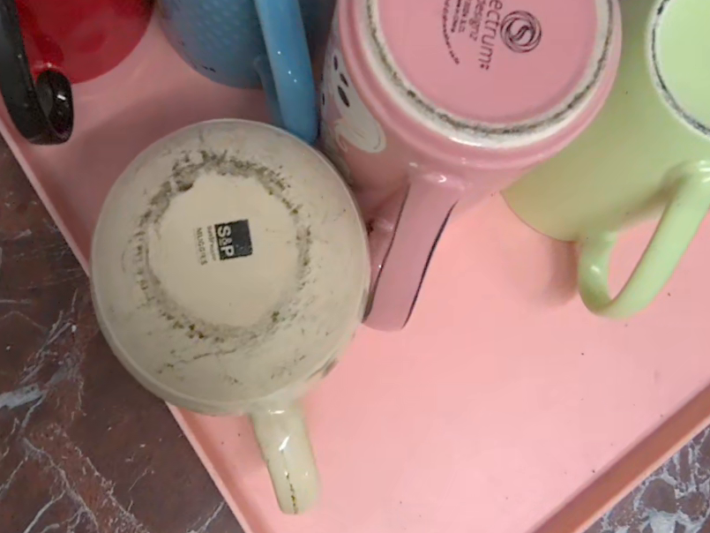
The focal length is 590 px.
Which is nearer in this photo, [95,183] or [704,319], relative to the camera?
[95,183]

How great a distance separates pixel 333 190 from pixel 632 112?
103 millimetres

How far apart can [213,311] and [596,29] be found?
137mm

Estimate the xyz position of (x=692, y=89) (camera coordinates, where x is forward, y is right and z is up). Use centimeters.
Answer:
(19.5, 10.6, 5.3)

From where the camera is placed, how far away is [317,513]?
0.262 meters

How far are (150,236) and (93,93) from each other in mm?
127

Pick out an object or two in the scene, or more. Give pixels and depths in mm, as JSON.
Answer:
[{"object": "cream mug", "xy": [228, 258], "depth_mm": 181}]

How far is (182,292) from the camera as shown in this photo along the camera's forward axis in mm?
177

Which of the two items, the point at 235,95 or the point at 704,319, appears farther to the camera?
the point at 704,319

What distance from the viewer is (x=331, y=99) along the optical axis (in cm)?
20.2

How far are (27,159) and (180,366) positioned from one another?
0.467 ft

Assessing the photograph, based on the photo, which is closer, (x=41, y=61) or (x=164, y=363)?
(x=164, y=363)

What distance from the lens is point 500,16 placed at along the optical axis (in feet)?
0.584

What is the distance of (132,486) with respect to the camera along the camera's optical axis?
10.04 inches

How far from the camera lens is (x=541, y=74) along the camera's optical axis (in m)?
0.176

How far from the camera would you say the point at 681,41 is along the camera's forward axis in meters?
0.196

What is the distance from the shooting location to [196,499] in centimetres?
25.9

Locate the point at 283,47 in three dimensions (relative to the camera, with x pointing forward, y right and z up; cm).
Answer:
(21.0, -2.6, 7.3)
